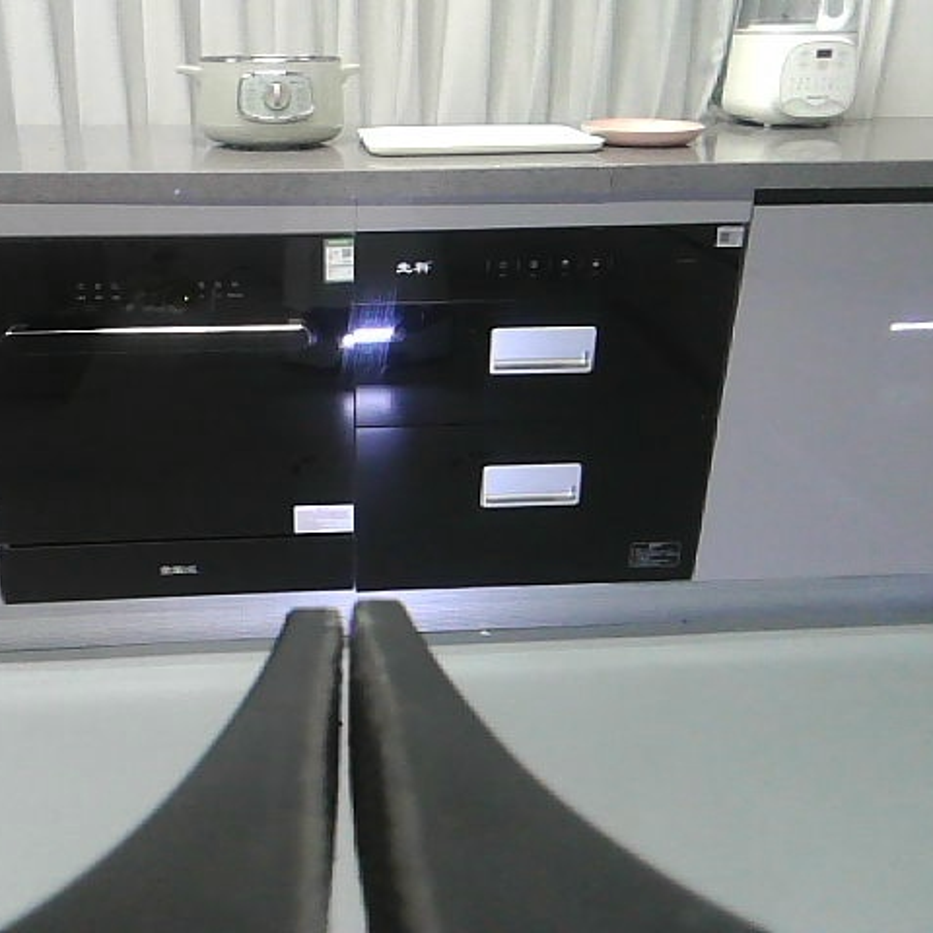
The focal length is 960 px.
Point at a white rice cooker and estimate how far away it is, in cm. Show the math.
Position in the image: (257, 102)
Edges: (195, 101), (343, 101)
Apparent size = 343 - 195 = 148 px
Physical size ≈ 23.8 cm
Distance = focal length * physical size / apparent size = 960 * 23.8 / 148 = 154.4 cm
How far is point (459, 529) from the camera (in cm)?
161.6
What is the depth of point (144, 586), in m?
1.619
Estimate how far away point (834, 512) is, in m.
1.642
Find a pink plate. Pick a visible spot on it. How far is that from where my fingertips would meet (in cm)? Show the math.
Where the fingertips would meet: pixel (337, 664), depth ≈ 12.0 cm
Pink plate: pixel (621, 131), depth ≈ 155.2 cm
Ahead = object depth - fingertip depth = 155.2 - 12.0 = 143.2 cm
Right of the fingertips ≈ 45.9 cm
Down from the fingertips ≈ -50.3 cm
Total distance = sqrt(ahead^2 + right^2 + down^2) = sqrt(143.2^2 + 45.9^2 + (-50.3)^2) = 158.6 cm
